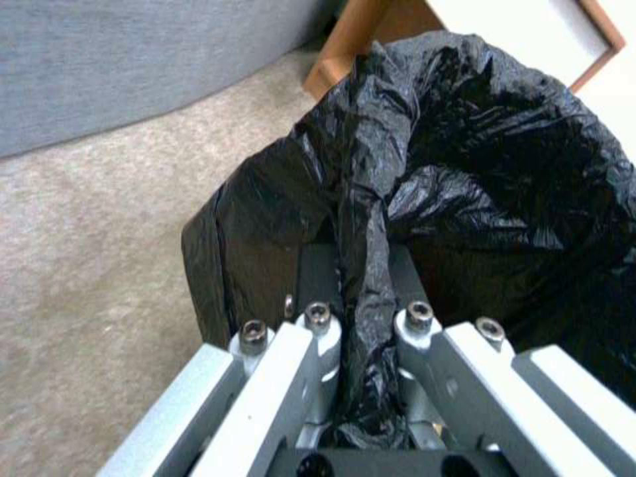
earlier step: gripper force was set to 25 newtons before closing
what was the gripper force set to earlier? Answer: it was set to 25 newtons.
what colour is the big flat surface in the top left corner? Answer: bluish grey
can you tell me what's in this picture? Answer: a robot gripper is at the rim of a bin lined with a black plastic bag, with a beige floor and a grey surface behind it.
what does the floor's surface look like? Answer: speckled, carpet-like
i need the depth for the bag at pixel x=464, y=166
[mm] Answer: 184
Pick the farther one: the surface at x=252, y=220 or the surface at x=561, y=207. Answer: surface at x=561, y=207
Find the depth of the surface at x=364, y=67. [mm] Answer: 137
